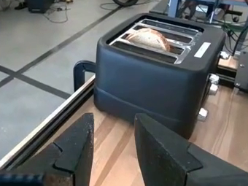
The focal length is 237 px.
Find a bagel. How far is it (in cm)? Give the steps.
Pixel: (147, 38)
Edge pixels: (129, 33), (169, 43)
Size in the image = sqrt((169 - 129)^2 + (43 - 33)^2) = 41 px
Physical size ≈ 8.6 cm
Depth = focal length * physical size / size in the image = 237 * 8.6 / 41 = 49.7 cm
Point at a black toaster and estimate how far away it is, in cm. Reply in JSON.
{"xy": [157, 69], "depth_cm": 41.2}
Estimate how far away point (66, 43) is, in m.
2.777
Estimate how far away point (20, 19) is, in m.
3.403
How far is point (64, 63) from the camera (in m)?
2.413
